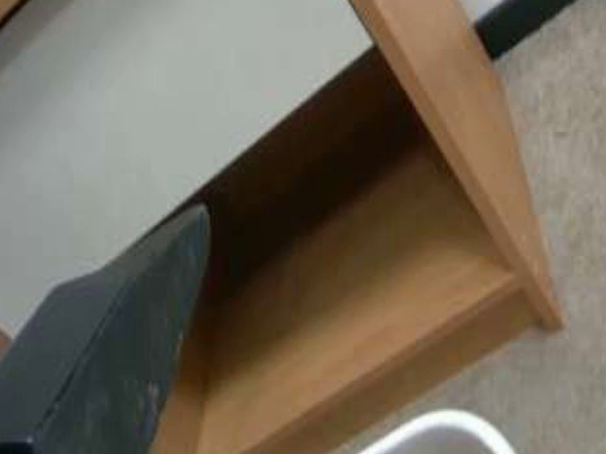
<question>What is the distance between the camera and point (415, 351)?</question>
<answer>58.6cm.</answer>
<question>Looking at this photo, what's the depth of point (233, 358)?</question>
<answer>75.4cm.</answer>
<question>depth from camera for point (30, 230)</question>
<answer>53.6cm.</answer>
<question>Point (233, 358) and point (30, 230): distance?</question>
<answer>27.8cm.</answer>
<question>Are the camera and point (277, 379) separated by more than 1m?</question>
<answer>No.</answer>
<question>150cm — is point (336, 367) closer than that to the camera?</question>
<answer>Yes.</answer>
